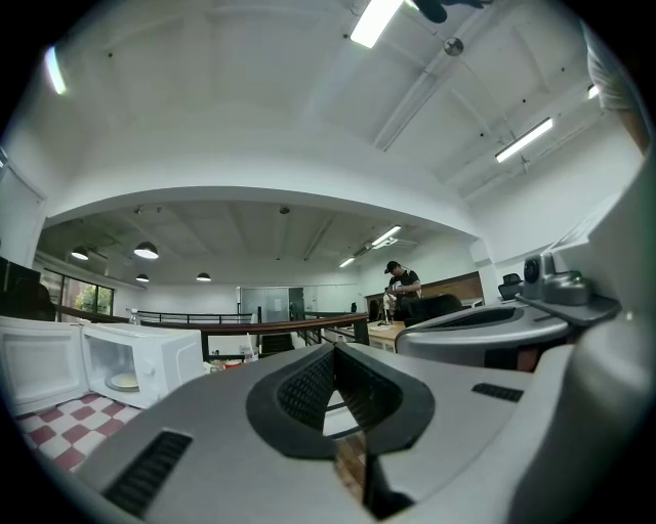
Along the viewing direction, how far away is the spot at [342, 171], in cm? 165
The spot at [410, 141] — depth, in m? 1.92
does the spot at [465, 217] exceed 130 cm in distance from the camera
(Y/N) Y.
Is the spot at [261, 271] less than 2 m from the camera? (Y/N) N.
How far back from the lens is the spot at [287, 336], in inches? 219
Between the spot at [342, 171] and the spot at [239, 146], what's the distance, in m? 1.19
